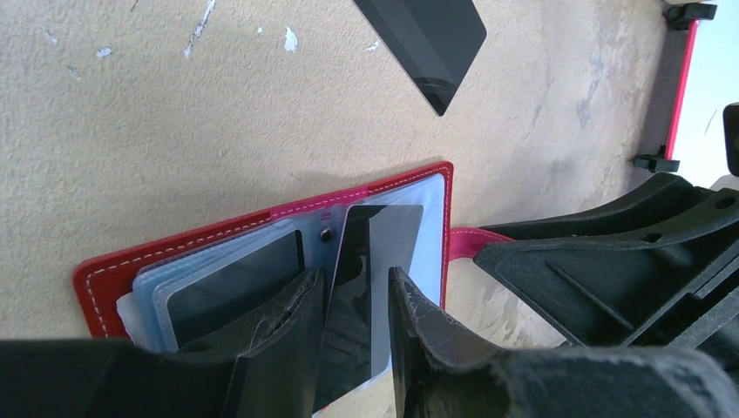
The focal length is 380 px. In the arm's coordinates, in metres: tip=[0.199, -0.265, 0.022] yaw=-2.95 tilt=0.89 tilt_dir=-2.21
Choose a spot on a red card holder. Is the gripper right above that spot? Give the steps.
Red card holder: at (104, 276)
Spot straight below the gripper: (350, 273)
Offset right in the picture ~ -0.079 m
Offset up in the picture ~ 0.019 m
Picture right, in the arm's axes = (cos(yaw), sin(yaw)) = (cos(-2.95), sin(-2.95)) = (-0.982, -0.190)
Picture up, in the arm's axes = (-sin(yaw), cos(yaw)) = (0.190, -0.982)
Move = offset right * picture right + offset up * picture up = -0.079 * (-0.982, -0.190) + 0.019 * (0.190, -0.982) = (0.081, -0.004) m
New position = tip + move = (0.199, -0.265) + (0.081, -0.004) = (0.280, -0.269) m
Distance to move = sqrt(0.081**2 + (-0.004)**2) = 0.081 m
Lined up (within 0.02 m)? 0.081 >= 0.02, so no
